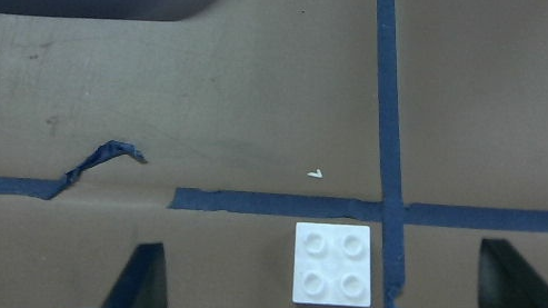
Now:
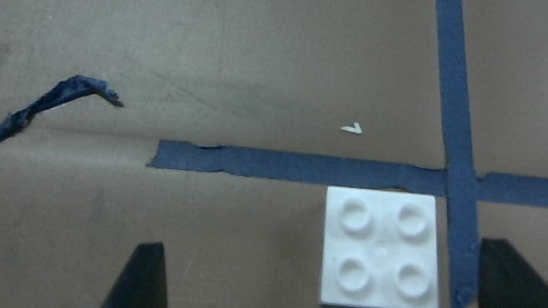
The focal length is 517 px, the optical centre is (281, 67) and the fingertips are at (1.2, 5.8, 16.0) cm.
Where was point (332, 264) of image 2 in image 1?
[300, 276]
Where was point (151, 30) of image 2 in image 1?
[165, 102]
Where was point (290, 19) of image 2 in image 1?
[269, 89]
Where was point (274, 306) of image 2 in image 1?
[261, 305]
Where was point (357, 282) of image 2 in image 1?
[316, 288]
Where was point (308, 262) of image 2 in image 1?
[284, 273]
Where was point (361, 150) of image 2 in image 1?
[322, 190]
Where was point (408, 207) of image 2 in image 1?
[351, 236]
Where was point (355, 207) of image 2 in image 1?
[314, 237]
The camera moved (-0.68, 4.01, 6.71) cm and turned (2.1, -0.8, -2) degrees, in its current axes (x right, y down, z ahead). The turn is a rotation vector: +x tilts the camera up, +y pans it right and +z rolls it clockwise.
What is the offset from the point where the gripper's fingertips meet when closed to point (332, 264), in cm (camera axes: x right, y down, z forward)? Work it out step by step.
In image 1: (300, 276)
Lens distortion: small
Without the rotation = (300, 276) rotated by (-2.1, 0.8, 2) degrees = (300, 299)
Disparity in y = 299 - 264 = 35 px
Pixels from centre = 299 - 67 = 232 px
Depth = (focal length * move down - pixels from centre * move ahead) / disparity = (517 * 4.01 - 232 * 6.71) / 35 = (2073.17 - 1556.72) / 35 = 516.45 / 35 = 14.8 cm
Right of the camera = (x - centre x) * depth / focal length = (332 - 281) * 14.8 / 517 = 1.5 cm
Down from the camera = (y - centre y) * depth / focal length = (264 - 67) * 14.8 / 517 = 5.6 cm
From the fingertips = (right, down, depth) - fingertips = (1.5, 5.6, 14.8) - (1.2, 5.8, 16.0) = (0.3, -0.2, -1.2) cm
If I closed now, would that point be between the fingertips? yes
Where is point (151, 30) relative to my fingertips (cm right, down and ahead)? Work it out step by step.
In image 1: (165, 102)
Lens distortion: small
Without the rotation = (165, 102) rotated by (-2.1, 0.8, 2) degrees = (171, 117)
Disparity in y = 117 - 30 = 87 px
Pixels from centre = 117 - 67 = 50 px
Depth = (focal length * move down - pixels from centre * move ahead) / disparity = (517 * 4.01 - 50 * 6.71) / 87 = (2073.17 - 335.5) / 87 = 1737.67 / 87 = 20.0 cm
Right of the camera = (x - centre x) * depth / focal length = (151 - 281) * 20.0 / 517 = -5.0 cm
Down from the camera = (y - centre y) * depth / focal length = (30 - 67) * 20.0 / 517 = -1.4 cm
From the fingertips = (right, down, depth) - fingertips = (-5.0, -1.4, 20.0) - (1.2, 5.8, 16.0) = (-6.2, -7.2, 4.0) cm
If I closed now, would that point be between the fingertips? no
